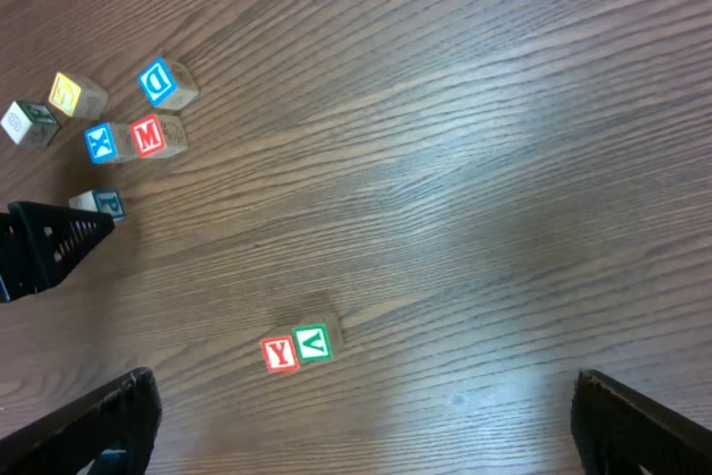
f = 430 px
Which horizontal direction must the pale wooden block located at 78,96 itself travel to be centred in the picture?
a: left
b: right
b: right
Should the gripper translate right or left in the image frame to increase separation from the bird block located at 165,79?
a: left
b: right
b: right
Is the gripper's fingertip position past the pale wooden block located at 78,96 after moving 20 cm forward?
a: No
b: Yes
a: No
